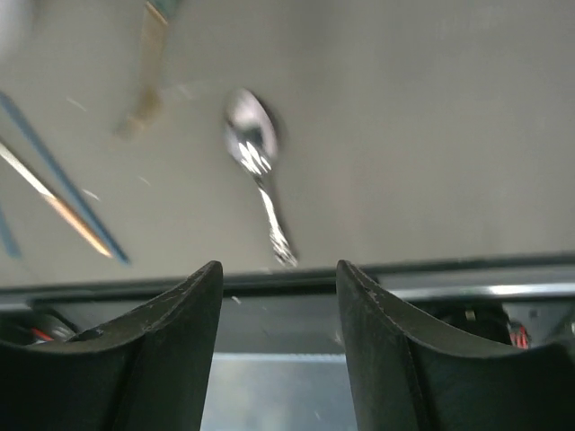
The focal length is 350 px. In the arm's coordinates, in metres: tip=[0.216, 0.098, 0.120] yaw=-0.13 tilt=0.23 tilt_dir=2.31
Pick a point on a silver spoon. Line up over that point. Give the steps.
Silver spoon: at (250, 134)
Going straight down, the gripper lands at: (311, 139)
Error right in the picture ≈ -0.040 m
Error up in the picture ≈ 0.002 m
Picture right, in the arm's axes = (cos(yaw), sin(yaw)) = (cos(-0.13), sin(-0.13)) = (0.992, -0.130)
Picture up, in the arm's axes = (-sin(yaw), cos(yaw)) = (0.130, 0.992)
Move = error right × picture right + error up × picture up = -0.040 × (0.992, -0.130) + 0.002 × (0.130, 0.992) = (-0.039, 0.007) m
New position = tip + move = (0.216, 0.098) + (-0.039, 0.007) = (0.177, 0.105) m
Distance to move = √((-0.039)² + 0.007²) = 0.040 m
Already lined up (within 0.02 m)? 0.040 ≥ 0.02, so no
